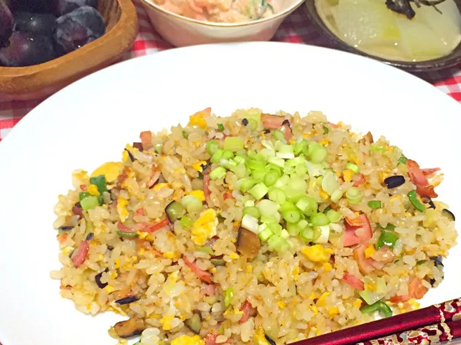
The fried rice is how far from the camera in centimeters?
42.0
I'd like to know the distance between the fried rice seen at (251, 233) and the purple grape seen at (27, 49). (in centimeters)
15.5
